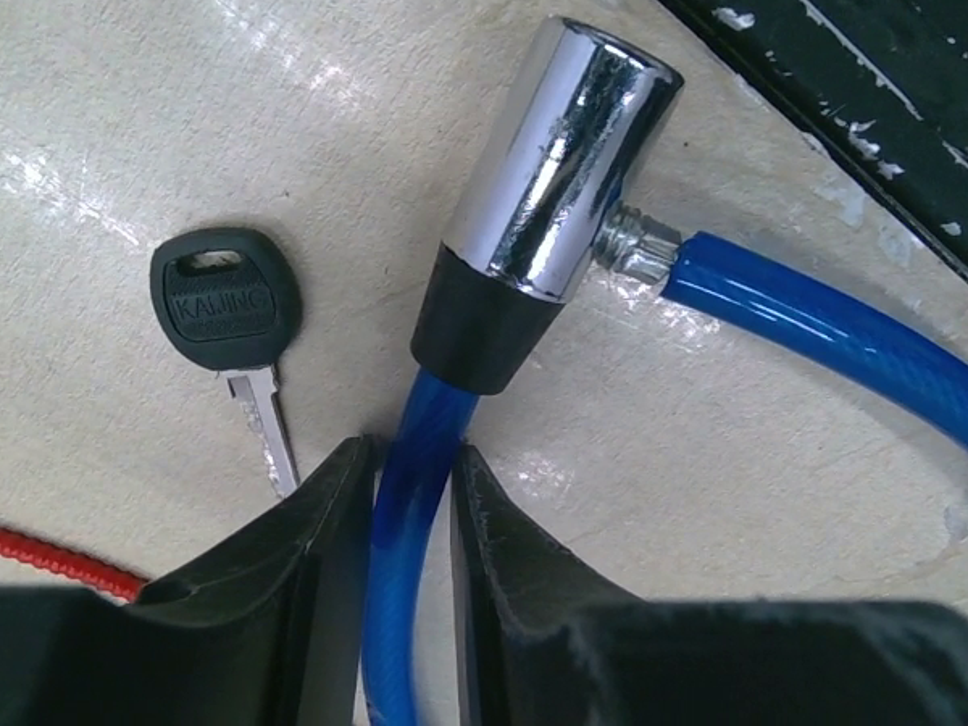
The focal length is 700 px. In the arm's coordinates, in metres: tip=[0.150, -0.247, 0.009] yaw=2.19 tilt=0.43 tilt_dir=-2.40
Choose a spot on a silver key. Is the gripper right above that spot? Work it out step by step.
Silver key: pixel (255, 379)
Going straight down, the gripper lands at: (412, 458)
Error right in the picture: about -0.032 m
Error up in the picture: about 0.018 m
Picture right, in the arm's axes = (cos(yaw), sin(yaw)) = (cos(2.19), sin(2.19)) = (-0.580, 0.814)
Picture up, in the arm's axes = (-sin(yaw), cos(yaw)) = (-0.814, -0.580)
Move = error right * picture right + error up * picture up = -0.032 * (-0.580, 0.814) + 0.018 * (-0.814, -0.580) = (0.004, -0.036) m
New position = tip + move = (0.150, -0.247) + (0.004, -0.036) = (0.154, -0.283) m
Distance to move = sqrt(0.004^2 + (-0.036)^2) = 0.036 m
Lined up (within 0.02 m)? 0.036 >= 0.02, so no
